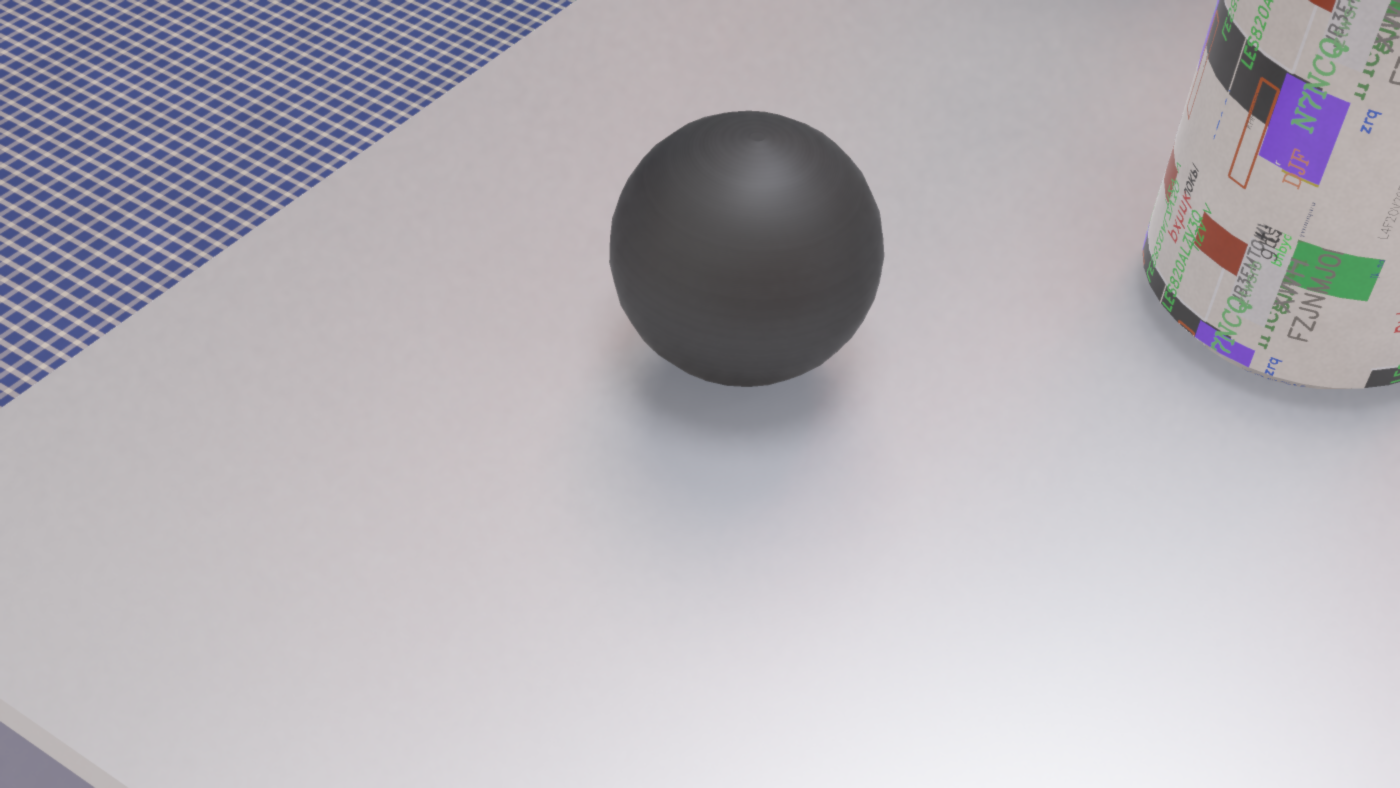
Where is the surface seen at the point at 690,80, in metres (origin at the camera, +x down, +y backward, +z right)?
(-0.069, -0.380, -0.002)

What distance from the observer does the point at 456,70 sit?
1.610m

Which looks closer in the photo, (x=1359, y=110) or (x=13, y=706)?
(x=13, y=706)

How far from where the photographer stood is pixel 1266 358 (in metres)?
0.312

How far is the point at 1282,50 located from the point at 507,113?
0.528ft

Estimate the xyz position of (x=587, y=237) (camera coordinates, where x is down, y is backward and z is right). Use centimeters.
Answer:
(-3.1, -33.9, -2.2)

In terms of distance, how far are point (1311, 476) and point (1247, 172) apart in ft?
0.180

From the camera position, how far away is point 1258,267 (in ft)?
0.989

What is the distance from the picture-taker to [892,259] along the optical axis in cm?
34.0

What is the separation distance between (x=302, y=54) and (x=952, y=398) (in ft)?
4.600

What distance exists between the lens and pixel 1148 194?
14.18 inches

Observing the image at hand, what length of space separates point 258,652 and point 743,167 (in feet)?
0.353

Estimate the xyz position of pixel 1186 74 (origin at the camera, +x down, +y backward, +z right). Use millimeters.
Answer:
(-73, -394, 110)

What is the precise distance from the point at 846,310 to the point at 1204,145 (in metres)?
0.072

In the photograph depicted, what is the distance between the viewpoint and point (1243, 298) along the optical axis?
1.007ft

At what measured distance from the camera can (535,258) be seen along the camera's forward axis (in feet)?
1.095

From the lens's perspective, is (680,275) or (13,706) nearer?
(13,706)

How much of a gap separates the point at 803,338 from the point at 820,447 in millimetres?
24

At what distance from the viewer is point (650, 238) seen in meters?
0.285

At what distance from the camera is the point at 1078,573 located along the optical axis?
285mm
